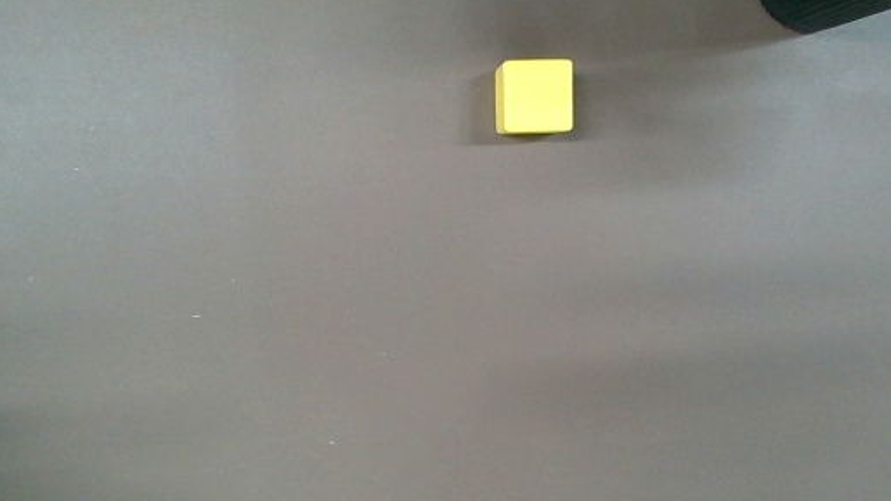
Prompt: Hey, how wide's the yellow block in cm?
Response: 5.4 centimetres

Prompt: Range to the yellow block in cm?
Response: 46.9 centimetres

